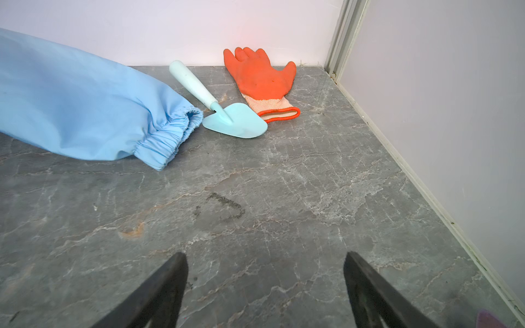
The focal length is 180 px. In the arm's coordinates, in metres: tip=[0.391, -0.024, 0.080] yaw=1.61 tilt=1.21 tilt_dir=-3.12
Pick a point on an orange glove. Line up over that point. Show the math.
Orange glove: at (265, 83)
Going straight down, the gripper lands at: (258, 290)
Offset right in the image ≈ 0.005 m
Offset up in the image ≈ 0.263 m
Image right, in the arm's axes = (cos(yaw), sin(yaw)) = (cos(1.61), sin(1.61)) = (-0.039, 0.999)
Image up, in the arm's axes = (-sin(yaw), cos(yaw)) = (-0.999, -0.039)
Move = offset right × image right + offset up × image up = 0.005 × (-0.039, 0.999) + 0.263 × (-0.999, -0.039) = (-0.263, -0.005) m
Goal = tip + move = (0.391, -0.024) + (-0.263, -0.005) = (0.128, -0.029) m
Length of the move = √((-0.263)² + (-0.005)²) = 0.263 m
Already lined up (within 0.02 m)? 0.263 ≥ 0.02, so no
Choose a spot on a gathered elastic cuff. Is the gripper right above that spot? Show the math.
Gathered elastic cuff: at (157, 149)
Going straight down, the gripper lands at: (258, 290)
Offset right in the image ≈ -0.108 m
Offset up in the image ≈ 0.109 m
Image right, in the arm's axes = (cos(yaw), sin(yaw)) = (cos(1.61), sin(1.61)) = (-0.039, 0.999)
Image up, in the arm's axes = (-sin(yaw), cos(yaw)) = (-0.999, -0.039)
Move = offset right × image right + offset up × image up = -0.108 × (-0.039, 0.999) + 0.109 × (-0.999, -0.039) = (-0.105, -0.112) m
Goal = tip + move = (0.391, -0.024) + (-0.105, -0.112) = (0.286, -0.136) m
Length of the move = √((-0.105)² + (-0.112)²) = 0.154 m
Lined up (within 0.02 m)? 0.154 ≥ 0.02, so no
